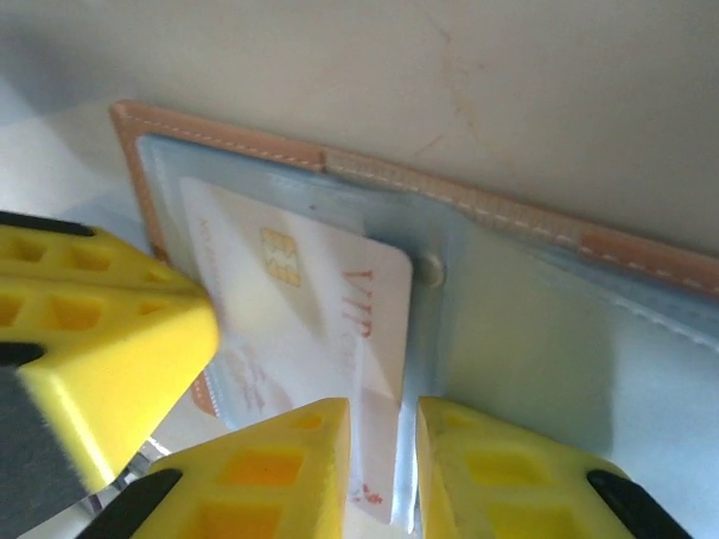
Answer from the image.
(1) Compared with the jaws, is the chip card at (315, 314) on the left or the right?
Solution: Left
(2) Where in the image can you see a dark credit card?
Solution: Dark credit card not found
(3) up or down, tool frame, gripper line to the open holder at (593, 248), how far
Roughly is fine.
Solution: Up: 4 centimetres
